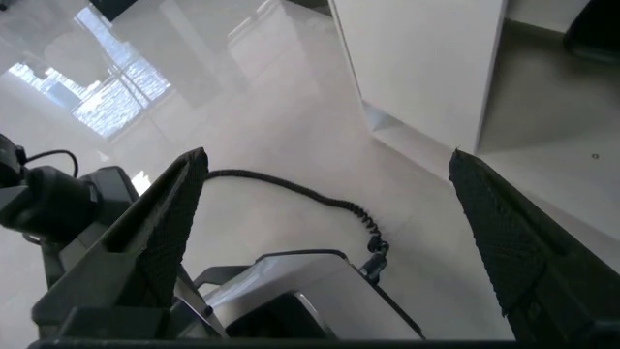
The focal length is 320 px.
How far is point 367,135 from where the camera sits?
0.623 meters

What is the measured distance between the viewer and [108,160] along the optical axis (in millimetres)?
893

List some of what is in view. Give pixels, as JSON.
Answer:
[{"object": "coiled black cable", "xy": [357, 209]}, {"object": "floor", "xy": [325, 184]}]

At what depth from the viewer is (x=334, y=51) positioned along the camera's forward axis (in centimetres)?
78.8
